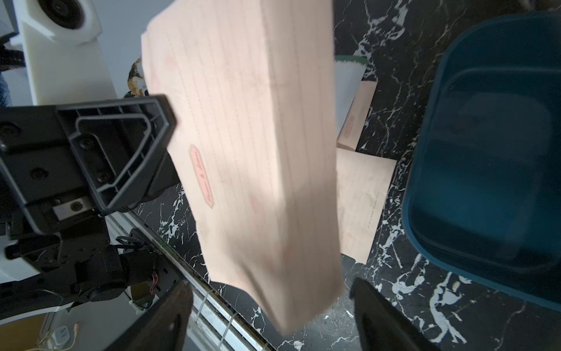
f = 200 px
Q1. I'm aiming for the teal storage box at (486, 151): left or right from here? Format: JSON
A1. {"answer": "right"}

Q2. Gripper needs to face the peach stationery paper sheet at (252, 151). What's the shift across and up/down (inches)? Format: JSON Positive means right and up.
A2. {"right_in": -0.4, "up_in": 2.4}

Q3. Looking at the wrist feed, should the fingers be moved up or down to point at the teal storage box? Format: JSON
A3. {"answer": "up"}

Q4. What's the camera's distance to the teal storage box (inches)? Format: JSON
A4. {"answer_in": 9.1}

